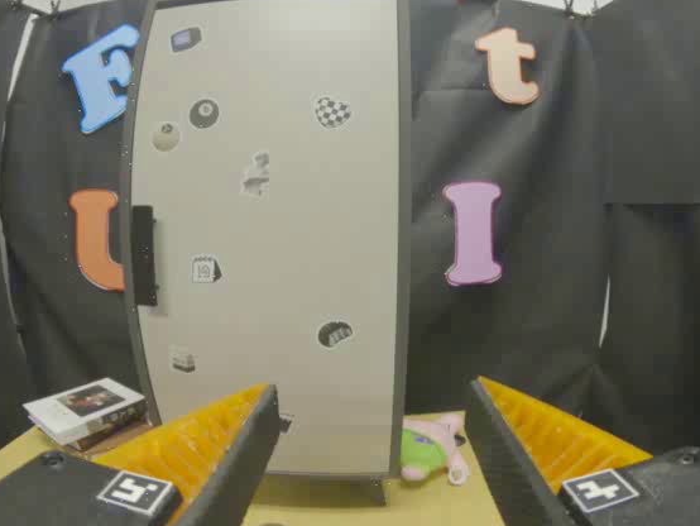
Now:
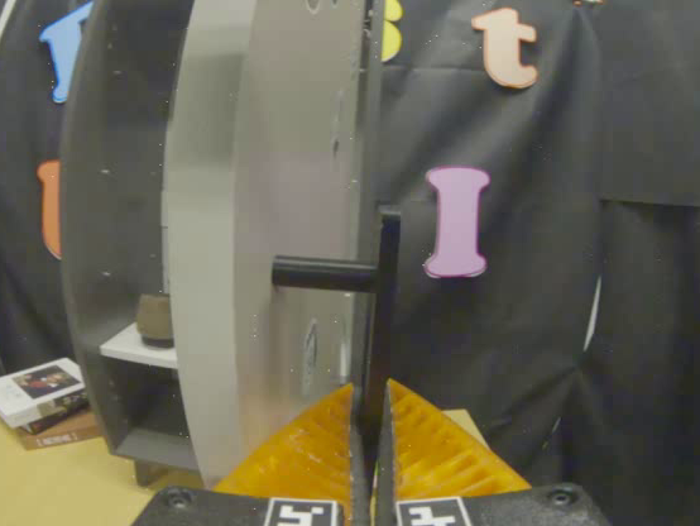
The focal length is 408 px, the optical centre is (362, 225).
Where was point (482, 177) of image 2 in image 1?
[493, 190]
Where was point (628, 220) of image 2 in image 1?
[631, 221]
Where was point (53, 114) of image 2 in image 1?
[83, 145]
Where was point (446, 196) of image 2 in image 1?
[462, 209]
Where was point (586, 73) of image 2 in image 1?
[585, 86]
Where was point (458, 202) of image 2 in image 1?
[473, 215]
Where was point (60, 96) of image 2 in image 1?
[88, 127]
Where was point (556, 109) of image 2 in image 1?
[558, 121]
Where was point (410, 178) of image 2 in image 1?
[427, 195]
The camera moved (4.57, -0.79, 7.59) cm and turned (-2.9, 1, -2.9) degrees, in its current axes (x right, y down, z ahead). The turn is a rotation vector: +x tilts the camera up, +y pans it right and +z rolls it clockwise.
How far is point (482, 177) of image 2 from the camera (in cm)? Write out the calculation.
In image 1: (493, 190)
Lens distortion: too large to triangulate
Estimated depth ≈ 97.5 cm
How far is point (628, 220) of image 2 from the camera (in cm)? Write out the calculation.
In image 1: (631, 221)
Lens distortion: too large to triangulate
Estimated depth ≈ 88.9 cm
